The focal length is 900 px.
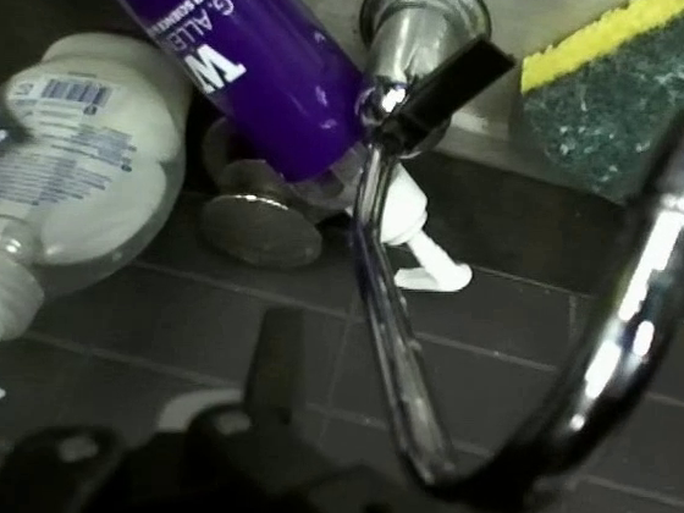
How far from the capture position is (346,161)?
314 millimetres

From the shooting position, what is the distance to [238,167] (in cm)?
36.5

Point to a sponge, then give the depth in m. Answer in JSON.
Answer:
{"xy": [634, 106], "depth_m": 0.298}

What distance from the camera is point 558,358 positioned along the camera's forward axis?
15.51 inches

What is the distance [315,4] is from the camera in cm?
32.9

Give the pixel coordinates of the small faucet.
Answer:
[634, 309]

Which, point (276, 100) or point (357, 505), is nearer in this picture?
point (357, 505)

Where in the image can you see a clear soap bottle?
(73,152)

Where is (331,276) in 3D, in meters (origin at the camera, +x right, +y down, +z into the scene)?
(-0.004, 0.009, 0.400)

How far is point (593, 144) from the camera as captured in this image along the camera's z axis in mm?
314

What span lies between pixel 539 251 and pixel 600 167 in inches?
3.33

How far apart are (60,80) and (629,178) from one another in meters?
0.215

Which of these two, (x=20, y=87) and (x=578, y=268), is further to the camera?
(x=578, y=268)

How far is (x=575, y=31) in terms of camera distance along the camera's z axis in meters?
0.314

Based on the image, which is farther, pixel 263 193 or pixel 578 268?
pixel 578 268

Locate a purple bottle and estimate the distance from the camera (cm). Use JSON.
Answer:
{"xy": [208, 4], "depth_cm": 28.2}

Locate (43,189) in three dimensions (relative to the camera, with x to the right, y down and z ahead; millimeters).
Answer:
(-102, -23, 310)

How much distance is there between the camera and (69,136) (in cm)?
32.4

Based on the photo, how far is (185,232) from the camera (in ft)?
1.312

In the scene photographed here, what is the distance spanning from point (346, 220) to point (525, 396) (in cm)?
11.3

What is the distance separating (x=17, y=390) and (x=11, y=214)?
0.076m
